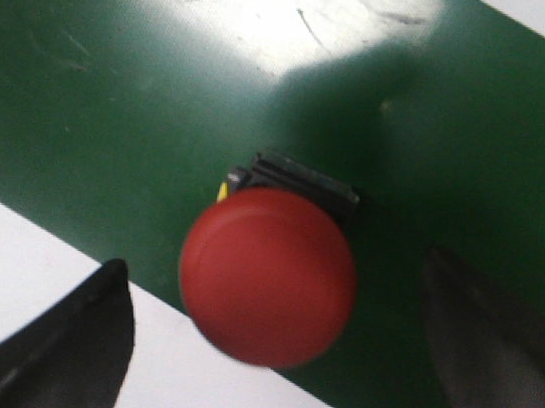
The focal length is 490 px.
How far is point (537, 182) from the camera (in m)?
0.160
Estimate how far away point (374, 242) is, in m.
0.169
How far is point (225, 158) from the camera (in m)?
0.172
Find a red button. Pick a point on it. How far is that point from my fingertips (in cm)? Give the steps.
Where the fingertips would meet: at (280, 291), depth ≈ 11.7 cm
Red button: at (268, 273), depth ≈ 10.1 cm
Forward = object depth − fingertip depth = 10.1 − 11.7 = -1.6 cm
Right of the fingertips ≈ -0.3 cm
Down from the fingertips ≈ -0.8 cm
Straight-line distance = √(forward² + right² + down²) = √((-1.6)² + (-0.3)² + (-0.8)²) = 1.8 cm
